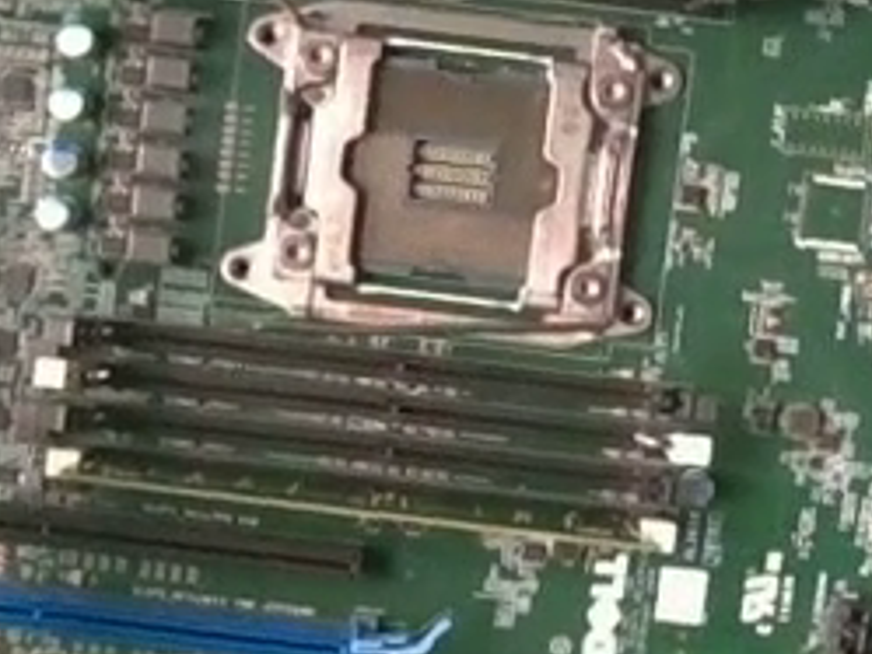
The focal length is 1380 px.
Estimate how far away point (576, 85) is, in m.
0.325
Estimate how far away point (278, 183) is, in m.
0.328
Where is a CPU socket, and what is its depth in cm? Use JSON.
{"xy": [453, 183], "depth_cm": 32.9}
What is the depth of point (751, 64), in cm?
33.0
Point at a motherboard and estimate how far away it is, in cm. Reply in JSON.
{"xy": [397, 288], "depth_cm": 32.9}
